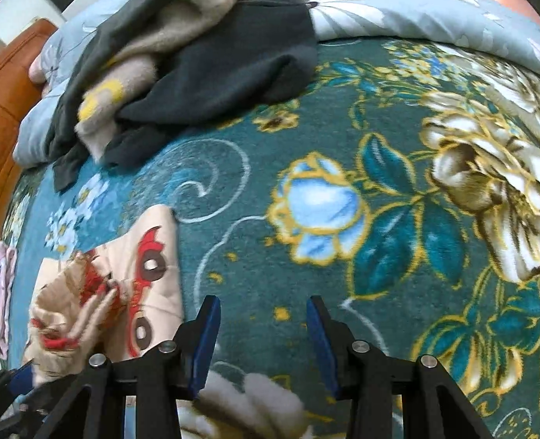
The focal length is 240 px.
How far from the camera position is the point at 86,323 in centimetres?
12.2

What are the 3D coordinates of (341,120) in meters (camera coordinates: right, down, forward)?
(0.061, -0.086, 0.188)

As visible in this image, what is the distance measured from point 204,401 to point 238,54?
0.319 metres

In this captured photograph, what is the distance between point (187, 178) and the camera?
21.3cm

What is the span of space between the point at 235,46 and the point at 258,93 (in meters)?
0.075

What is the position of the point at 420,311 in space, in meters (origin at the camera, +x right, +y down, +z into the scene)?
(0.090, 0.052, 0.113)

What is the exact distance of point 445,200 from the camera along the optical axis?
5.28 inches

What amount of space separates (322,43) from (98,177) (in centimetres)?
36.5

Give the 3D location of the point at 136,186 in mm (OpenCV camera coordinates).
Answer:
(-149, -40, 238)

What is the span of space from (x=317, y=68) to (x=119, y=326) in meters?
0.316

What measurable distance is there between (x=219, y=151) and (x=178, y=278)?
0.119 m

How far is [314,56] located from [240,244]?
0.740 ft

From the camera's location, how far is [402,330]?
112 millimetres

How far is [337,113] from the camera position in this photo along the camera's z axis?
193mm

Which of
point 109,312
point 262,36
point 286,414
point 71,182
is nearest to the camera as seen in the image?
point 286,414

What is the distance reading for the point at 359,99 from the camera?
192mm

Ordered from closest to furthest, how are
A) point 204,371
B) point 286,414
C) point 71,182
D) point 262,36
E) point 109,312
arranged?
point 204,371 → point 286,414 → point 109,312 → point 262,36 → point 71,182

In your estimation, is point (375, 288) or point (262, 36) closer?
point (375, 288)

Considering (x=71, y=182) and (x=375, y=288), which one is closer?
(x=375, y=288)

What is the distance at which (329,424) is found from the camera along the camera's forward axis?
10.0cm

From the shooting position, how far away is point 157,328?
0.134 metres

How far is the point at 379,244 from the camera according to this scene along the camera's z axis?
138mm

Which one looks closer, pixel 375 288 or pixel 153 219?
pixel 375 288
